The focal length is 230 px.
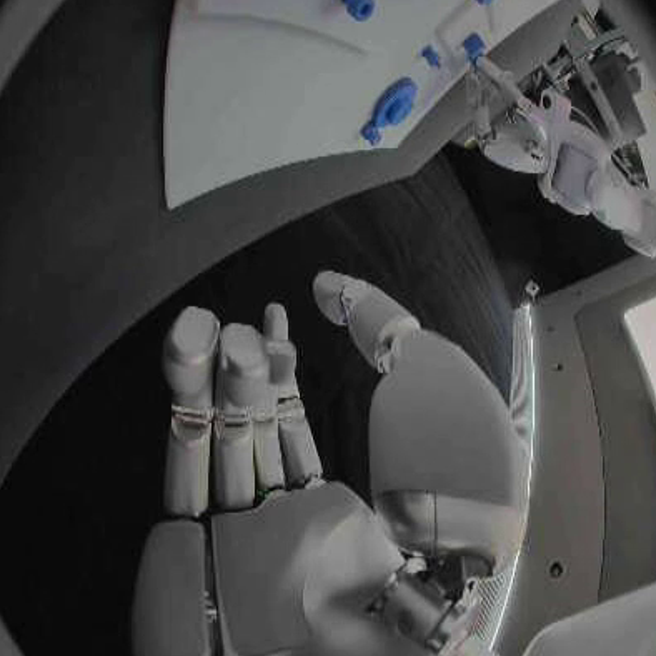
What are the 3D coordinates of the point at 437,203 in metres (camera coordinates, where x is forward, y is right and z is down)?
(1.664, 0.908, -0.850)

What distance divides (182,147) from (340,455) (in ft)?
2.149

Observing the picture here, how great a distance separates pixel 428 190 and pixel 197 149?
1970 mm

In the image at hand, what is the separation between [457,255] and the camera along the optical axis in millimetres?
1631

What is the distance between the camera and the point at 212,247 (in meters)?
0.241

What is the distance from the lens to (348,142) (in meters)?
0.248

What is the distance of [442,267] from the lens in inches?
56.67

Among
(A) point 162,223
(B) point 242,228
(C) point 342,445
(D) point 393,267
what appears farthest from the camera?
(D) point 393,267

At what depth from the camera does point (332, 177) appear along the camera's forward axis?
0.335 meters

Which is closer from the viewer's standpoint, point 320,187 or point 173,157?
point 173,157

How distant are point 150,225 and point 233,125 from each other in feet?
0.295

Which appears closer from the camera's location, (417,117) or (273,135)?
(273,135)

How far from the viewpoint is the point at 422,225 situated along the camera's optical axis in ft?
4.646

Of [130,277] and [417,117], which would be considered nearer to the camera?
[130,277]

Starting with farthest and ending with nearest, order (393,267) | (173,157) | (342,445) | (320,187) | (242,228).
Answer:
(393,267), (342,445), (320,187), (242,228), (173,157)

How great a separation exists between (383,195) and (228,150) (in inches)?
51.18

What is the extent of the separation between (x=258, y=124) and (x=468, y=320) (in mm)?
1776

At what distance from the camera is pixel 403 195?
1.389m

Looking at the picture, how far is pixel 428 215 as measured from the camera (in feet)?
5.003

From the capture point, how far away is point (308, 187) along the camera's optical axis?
1.020ft

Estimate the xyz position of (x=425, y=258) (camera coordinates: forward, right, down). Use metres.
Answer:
(1.334, 0.618, -0.361)

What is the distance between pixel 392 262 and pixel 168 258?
1.081m

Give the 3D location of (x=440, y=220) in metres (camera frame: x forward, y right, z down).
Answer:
(1.616, 0.900, -0.709)
